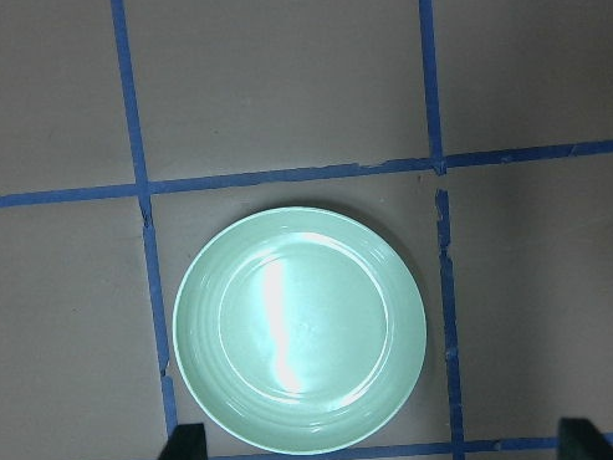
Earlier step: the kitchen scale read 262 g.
What distance is there between point column 29, row 117 and point column 301, row 187 in cm? Number only.
=> 23
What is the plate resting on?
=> A grey surface marked with blue lines
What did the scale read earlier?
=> The scale read 262 g.
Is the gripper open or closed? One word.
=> Open
Compute the depth of the green plate near column 301, row 330 in camera coordinates. Report lengths in cm. Number only.
=> 48
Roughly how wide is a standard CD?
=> About 12 cm
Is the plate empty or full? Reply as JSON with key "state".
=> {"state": "empty"}
Determine whether point column 301, row 187 is located at a distance greater than 82 cm from the camera. Reply YES or NO.
=> NO
How far is it from the green plate near column 301, row 330 over to point column 29, row 338 in cm? Number only.
=> 24
